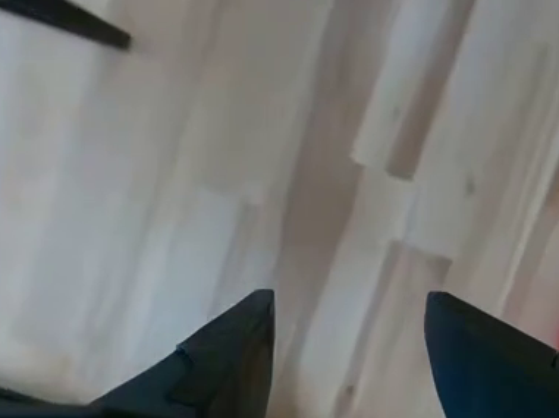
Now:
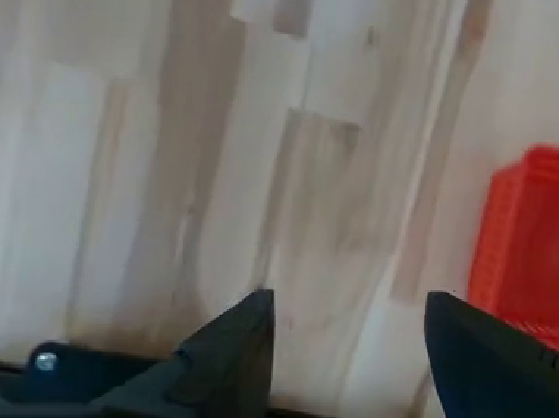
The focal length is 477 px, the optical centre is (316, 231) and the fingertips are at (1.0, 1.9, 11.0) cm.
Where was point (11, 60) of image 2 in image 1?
[166, 182]
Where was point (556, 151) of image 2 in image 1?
out of view
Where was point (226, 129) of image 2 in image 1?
[336, 254]
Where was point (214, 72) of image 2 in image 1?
[331, 205]
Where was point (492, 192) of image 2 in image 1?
out of view
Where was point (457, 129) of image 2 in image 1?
[540, 269]
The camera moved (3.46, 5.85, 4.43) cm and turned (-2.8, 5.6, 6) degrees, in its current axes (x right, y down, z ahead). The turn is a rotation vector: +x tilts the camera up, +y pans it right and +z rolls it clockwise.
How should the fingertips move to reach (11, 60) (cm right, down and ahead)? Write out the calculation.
Same point in image 1: (166, 182)
Lens distortion: small
With the camera's turn undone = (166, 182) rotated by (2.8, -5.6, -6) degrees = (106, 175)
Shift in y = 175 - 60 = 115 px
Pixels from centre = 175 - 231 = -56 px
Depth = (focal length * move down - pixels from centre * move ahead) / shift = (477 * 5.85 - (-56) * 4.43) / 115 = (2790.45 - (-248.08)) / 115 = 3038.53 / 115 = 26.4 cm
Right of the camera: about -17.1 cm
Down from the camera: about -9.6 cm
Offset = (right, down, depth) - fingertips = (-17.1, -9.6, 26.4) - (1.0, 1.9, 11.0) = (-18.1, -11.5, 15.4) cm
Would closing now pinch that exact spot? no
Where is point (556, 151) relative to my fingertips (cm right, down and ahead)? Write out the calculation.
Same point in image 1: out of view, so can't triangulate
Estimated depth: about 25.1 cm
Right of the camera: about 12.8 cm
Down from the camera: about -4.3 cm
Offset = (right, down, depth) - fingertips = (12.8, -4.3, 25.1) - (1.0, 1.9, 11.0) = (11.8, -6.2, 14.1) cm
Would closing now pinch that exact spot? no
